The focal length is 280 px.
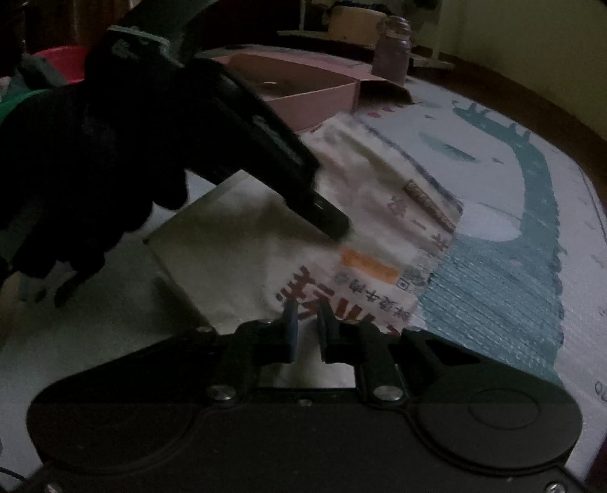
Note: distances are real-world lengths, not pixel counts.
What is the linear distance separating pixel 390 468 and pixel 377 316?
0.145m

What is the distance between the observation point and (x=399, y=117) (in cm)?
46.2

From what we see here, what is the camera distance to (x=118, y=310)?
182 millimetres

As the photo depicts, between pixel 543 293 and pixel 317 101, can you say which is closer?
pixel 543 293

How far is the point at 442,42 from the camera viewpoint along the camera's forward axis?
1076mm

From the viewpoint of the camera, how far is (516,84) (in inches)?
36.60

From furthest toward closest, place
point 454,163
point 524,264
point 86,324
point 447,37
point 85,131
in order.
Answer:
point 447,37 > point 454,163 > point 524,264 > point 86,324 > point 85,131

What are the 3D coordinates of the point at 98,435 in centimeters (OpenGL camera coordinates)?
(-3.9, -3.6, -3.3)

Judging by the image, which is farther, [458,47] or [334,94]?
[458,47]

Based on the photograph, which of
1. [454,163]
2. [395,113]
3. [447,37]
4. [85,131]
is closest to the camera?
[85,131]

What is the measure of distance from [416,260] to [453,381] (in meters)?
0.165

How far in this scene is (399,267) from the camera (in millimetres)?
203

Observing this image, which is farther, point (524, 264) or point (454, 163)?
point (454, 163)

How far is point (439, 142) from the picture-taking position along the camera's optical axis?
39.0 centimetres

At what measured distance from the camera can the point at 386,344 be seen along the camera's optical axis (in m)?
0.082

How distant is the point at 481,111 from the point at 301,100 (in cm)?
54.3

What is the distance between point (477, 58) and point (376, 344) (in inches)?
63.49

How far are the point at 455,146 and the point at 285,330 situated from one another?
0.420 m

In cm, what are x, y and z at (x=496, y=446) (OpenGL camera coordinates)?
(3.5, -3.7, -3.3)

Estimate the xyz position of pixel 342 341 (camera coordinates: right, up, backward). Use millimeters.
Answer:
(13, -34, -96)

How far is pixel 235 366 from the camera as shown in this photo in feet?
0.212

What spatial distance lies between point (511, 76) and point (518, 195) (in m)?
1.271

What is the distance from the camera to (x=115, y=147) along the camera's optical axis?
98 mm
